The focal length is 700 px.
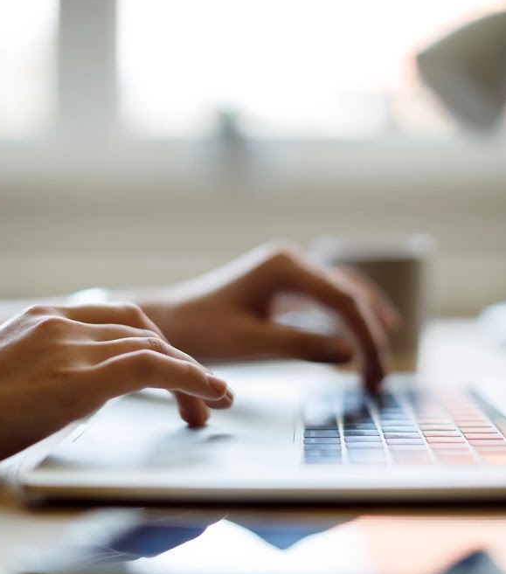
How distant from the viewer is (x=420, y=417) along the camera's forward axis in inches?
19.1

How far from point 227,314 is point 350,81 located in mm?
969

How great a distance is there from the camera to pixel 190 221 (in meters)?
1.40

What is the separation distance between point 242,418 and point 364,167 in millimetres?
1029

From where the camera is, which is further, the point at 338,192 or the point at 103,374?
the point at 338,192

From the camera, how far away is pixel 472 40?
0.82 meters

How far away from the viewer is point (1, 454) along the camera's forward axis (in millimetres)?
406

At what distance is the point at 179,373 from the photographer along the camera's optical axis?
42cm

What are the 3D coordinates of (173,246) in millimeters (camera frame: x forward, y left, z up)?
(1380, 158, 80)

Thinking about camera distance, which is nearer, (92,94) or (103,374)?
(103,374)

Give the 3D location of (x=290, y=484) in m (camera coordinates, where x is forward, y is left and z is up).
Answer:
(0.34, -0.02, -0.10)

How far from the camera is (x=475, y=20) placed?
0.82 metres

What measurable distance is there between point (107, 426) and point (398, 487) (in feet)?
0.71

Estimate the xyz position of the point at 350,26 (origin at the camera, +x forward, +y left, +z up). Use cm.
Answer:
(152, -21, 57)

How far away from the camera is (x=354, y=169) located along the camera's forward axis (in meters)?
1.44

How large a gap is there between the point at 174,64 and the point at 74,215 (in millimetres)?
424

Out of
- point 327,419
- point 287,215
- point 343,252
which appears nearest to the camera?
point 327,419

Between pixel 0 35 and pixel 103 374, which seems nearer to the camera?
pixel 103 374

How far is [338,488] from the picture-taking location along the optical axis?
1.09 feet

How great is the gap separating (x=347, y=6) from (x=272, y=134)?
32 cm

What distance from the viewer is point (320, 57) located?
1531 millimetres

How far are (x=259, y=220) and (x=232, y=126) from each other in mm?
204

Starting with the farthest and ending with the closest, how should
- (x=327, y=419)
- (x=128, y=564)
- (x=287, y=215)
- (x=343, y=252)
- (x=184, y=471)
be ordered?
(x=287, y=215), (x=343, y=252), (x=327, y=419), (x=184, y=471), (x=128, y=564)
